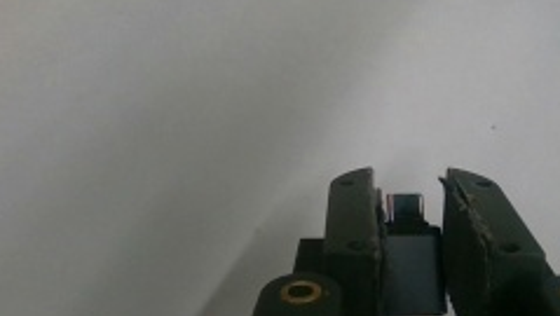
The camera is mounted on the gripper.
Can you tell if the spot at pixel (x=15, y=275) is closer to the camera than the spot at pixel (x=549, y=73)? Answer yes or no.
Yes
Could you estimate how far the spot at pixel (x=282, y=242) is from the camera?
12.7 cm
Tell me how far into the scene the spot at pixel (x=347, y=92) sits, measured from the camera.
14.7 cm
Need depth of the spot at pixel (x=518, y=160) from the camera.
13.6 cm
